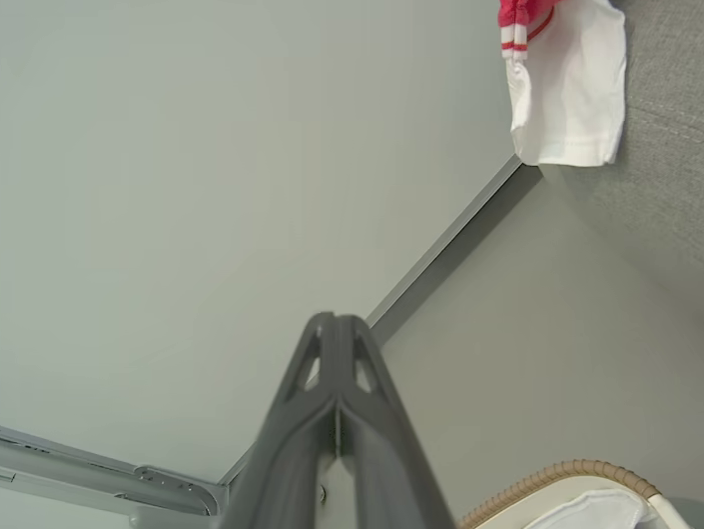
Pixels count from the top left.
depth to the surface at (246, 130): 598 mm
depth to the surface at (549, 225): 688 mm
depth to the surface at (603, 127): 266 mm
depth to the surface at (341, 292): 752 mm
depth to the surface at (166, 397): 780 mm
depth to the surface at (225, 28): 539 mm
